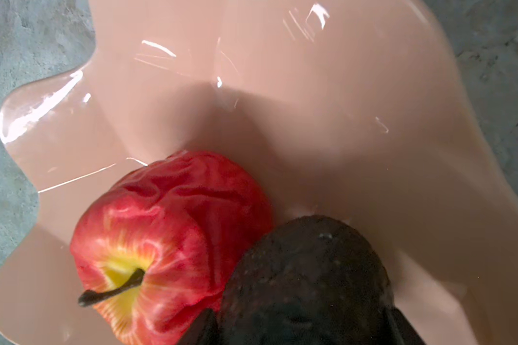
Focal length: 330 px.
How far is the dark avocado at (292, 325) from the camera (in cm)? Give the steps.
Physical size ≈ 4.2 cm
Opposite edges: (219, 322), (384, 329)
Size in pixels = sqrt((384 - 219)^2 + (329 - 322)^2) = 165 px
Depth = focal length * physical size / size in pixels = 330 * 4.2 / 165 = 8.4 cm
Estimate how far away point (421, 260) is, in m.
0.11
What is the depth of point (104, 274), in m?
0.12
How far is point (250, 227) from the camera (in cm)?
12.3
